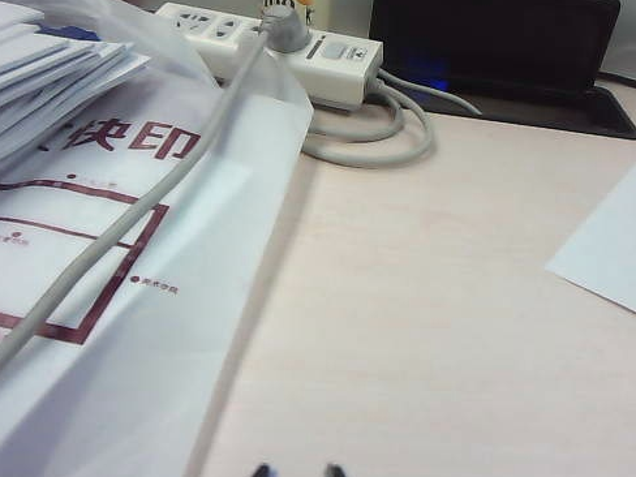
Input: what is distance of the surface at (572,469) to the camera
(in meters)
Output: 0.239 meters
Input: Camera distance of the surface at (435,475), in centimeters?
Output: 23.4 centimeters
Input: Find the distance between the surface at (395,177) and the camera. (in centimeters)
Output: 41.3 centimeters
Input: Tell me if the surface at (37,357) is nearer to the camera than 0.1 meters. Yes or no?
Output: No
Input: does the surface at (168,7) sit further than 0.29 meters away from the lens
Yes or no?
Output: Yes
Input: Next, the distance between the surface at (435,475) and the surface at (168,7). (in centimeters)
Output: 44.4 centimeters
